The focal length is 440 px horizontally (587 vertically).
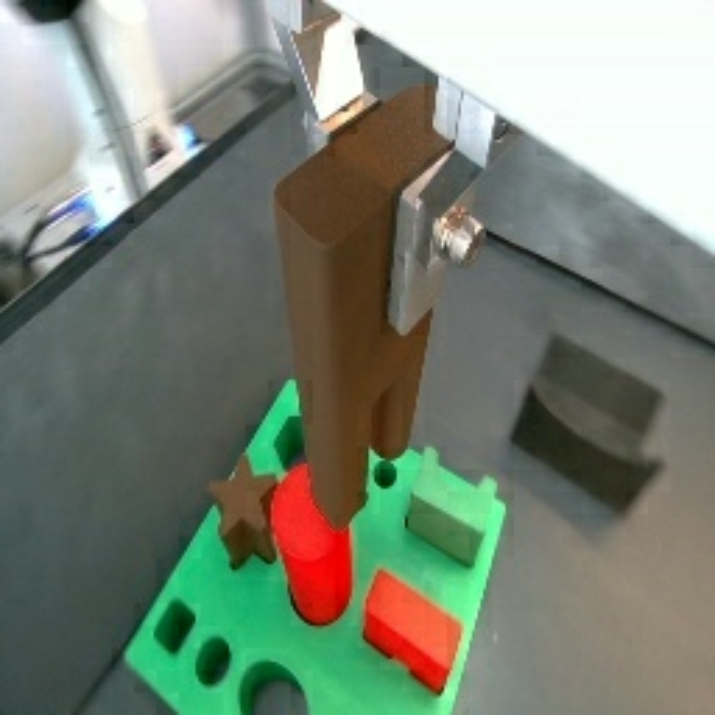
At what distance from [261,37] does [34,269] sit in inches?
24.51

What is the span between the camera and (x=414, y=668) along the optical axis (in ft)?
1.017

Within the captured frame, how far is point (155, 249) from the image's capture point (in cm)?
41.6

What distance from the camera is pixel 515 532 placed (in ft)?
1.381

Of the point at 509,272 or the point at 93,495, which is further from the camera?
the point at 509,272

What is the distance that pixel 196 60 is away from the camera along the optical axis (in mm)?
894

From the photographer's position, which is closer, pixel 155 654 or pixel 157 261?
pixel 155 654

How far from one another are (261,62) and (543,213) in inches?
26.99

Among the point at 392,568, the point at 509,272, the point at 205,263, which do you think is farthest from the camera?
the point at 509,272

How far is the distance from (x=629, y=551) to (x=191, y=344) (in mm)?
445

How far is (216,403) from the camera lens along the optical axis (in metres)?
0.441

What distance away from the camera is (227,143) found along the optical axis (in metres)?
0.484

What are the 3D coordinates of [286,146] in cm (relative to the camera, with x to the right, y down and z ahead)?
(-7.3, -18.6, 50.6)

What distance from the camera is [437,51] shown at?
8.4 centimetres

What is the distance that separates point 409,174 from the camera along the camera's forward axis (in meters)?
0.127

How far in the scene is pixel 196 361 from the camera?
0.433 metres

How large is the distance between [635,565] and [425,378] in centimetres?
24.4

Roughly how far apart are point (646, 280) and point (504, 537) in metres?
0.327

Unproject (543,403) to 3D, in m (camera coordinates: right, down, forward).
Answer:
(0.185, 0.031, 0.415)

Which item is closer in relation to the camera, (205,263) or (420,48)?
(420,48)

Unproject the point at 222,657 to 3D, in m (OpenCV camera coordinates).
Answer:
(-0.105, 0.184, 0.358)

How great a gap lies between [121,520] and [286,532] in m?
0.199

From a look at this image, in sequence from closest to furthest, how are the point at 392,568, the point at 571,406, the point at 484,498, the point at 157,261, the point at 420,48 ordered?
1. the point at 420,48
2. the point at 484,498
3. the point at 392,568
4. the point at 157,261
5. the point at 571,406
